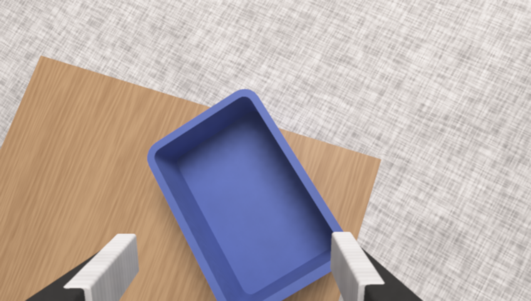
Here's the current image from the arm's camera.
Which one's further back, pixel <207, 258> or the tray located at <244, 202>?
tray located at <244, 202>
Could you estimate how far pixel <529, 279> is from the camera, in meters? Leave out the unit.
0.245
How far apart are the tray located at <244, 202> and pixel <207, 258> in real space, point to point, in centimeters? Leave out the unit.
6.4
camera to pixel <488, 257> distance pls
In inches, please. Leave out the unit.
9.9
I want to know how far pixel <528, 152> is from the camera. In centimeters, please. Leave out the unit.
25.9
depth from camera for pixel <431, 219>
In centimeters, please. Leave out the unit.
26.3
